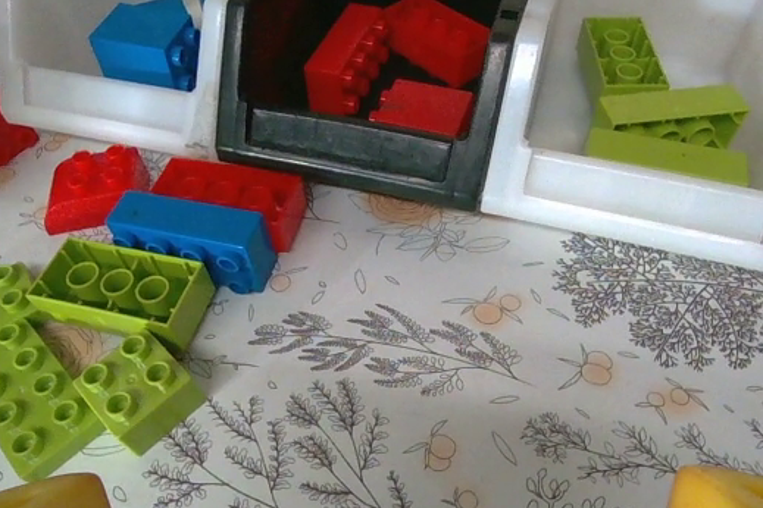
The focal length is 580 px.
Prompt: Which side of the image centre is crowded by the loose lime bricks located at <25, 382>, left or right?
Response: left

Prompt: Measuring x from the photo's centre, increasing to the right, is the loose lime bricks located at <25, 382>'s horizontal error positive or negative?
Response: negative

